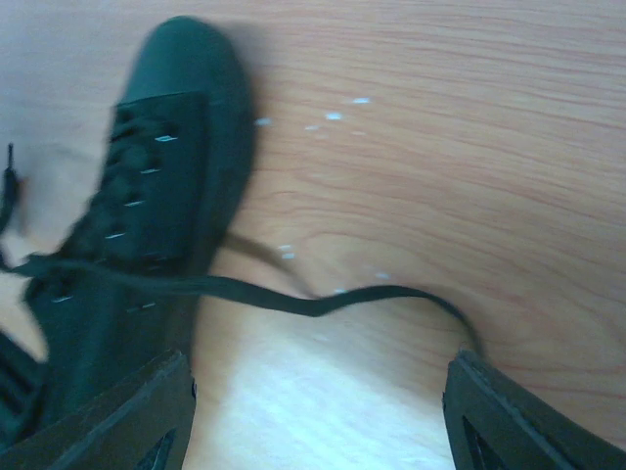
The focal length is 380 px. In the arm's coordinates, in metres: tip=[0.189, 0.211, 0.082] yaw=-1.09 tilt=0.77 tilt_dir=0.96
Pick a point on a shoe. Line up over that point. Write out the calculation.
Shoe: at (111, 299)
Spot straight below the gripper: (389, 350)
Error right in the picture ~ -0.104 m
Error up in the picture ~ 0.019 m
Picture right, in the arm's axes = (cos(yaw), sin(yaw)) = (cos(-1.09), sin(-1.09)) = (0.462, -0.887)
Picture up, in the arm's axes = (-sin(yaw), cos(yaw)) = (0.887, 0.462)
Move = error right * picture right + error up * picture up = -0.104 * (0.462, -0.887) + 0.019 * (0.887, 0.462) = (-0.031, 0.101) m
Target = tip + move = (0.189, 0.211) + (-0.031, 0.101) = (0.158, 0.312) m
Length of the move = sqrt((-0.031)**2 + 0.101**2) = 0.106 m
Lined up already (within 0.02 m)? 0.106 >= 0.02, so no
